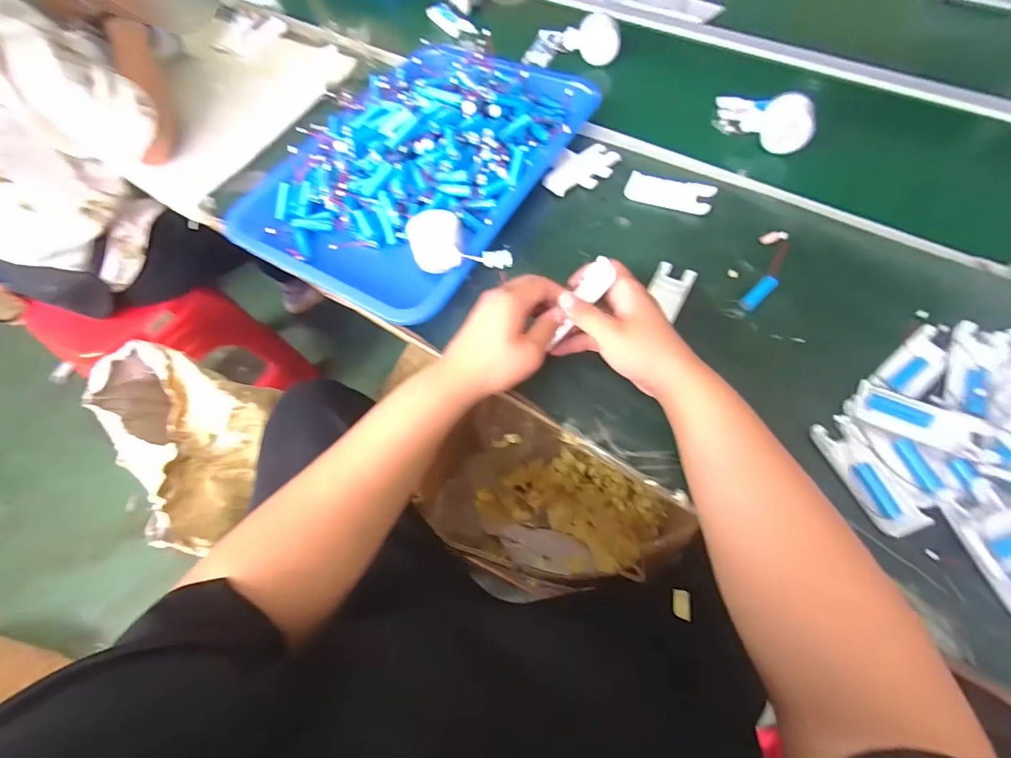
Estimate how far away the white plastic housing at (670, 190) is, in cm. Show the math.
Edge pixels: (624, 188), (711, 204)
Real size ≈ 11.7 cm
Size in the image = √((711 - 624)² + (204 - 188)²) = 88 px
Focal length ≈ 450 px
Distance from the camera = focal length · real size / size in the image = 450 · 11.7 / 88 = 59.8 cm
